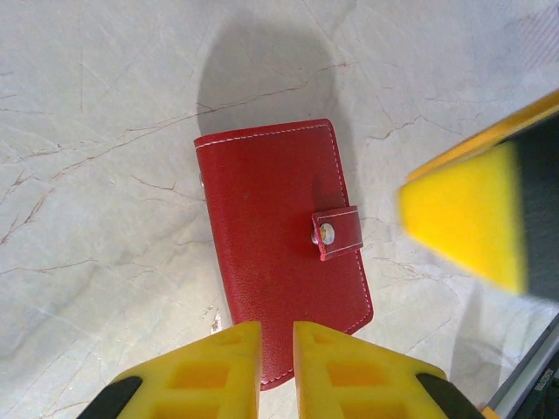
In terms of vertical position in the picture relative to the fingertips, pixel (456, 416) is further down.
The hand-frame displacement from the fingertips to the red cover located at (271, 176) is 0.2 centimeters to the left, 2.3 centimeters up and 6.5 centimeters forward.
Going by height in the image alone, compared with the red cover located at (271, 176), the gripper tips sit lower.
